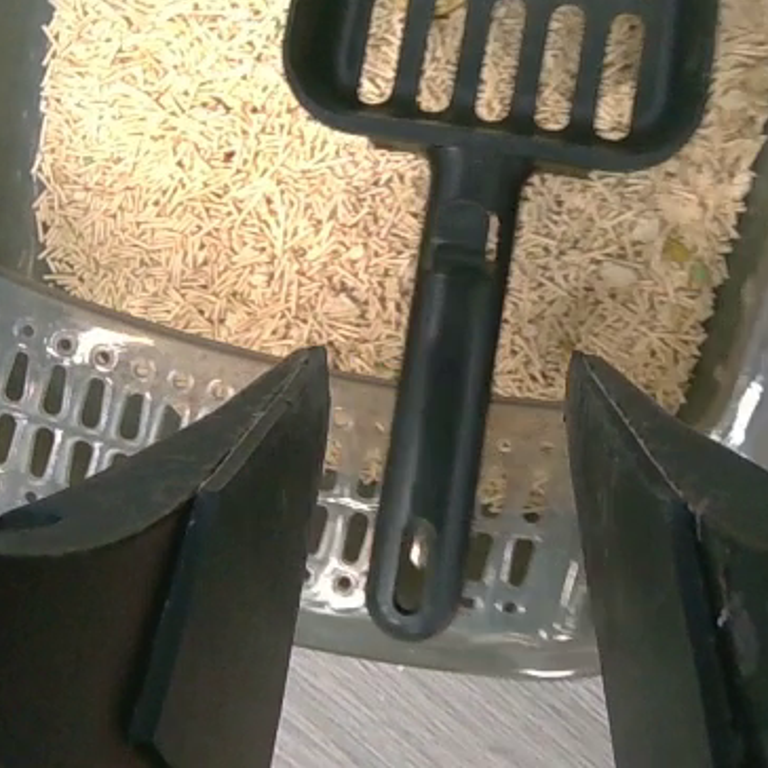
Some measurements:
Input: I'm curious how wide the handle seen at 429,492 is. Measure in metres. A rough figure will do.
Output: 0.02 metres
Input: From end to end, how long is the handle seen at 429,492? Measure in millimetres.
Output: 110 millimetres
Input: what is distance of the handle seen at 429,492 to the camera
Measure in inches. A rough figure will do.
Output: 7 inches
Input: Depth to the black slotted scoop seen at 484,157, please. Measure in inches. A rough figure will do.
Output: 8 inches
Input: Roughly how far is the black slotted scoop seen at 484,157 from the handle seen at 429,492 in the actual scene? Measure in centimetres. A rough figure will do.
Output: 8 centimetres
